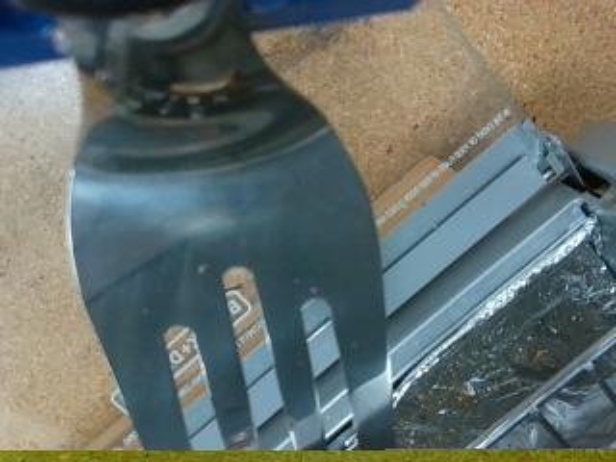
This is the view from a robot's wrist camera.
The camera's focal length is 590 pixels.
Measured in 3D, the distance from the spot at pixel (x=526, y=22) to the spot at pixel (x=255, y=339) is 175 millimeters.
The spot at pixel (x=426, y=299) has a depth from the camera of 204 millimeters.
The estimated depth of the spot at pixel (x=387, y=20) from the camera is 242 millimeters.
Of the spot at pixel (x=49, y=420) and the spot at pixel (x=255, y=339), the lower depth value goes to the spot at pixel (x=255, y=339).
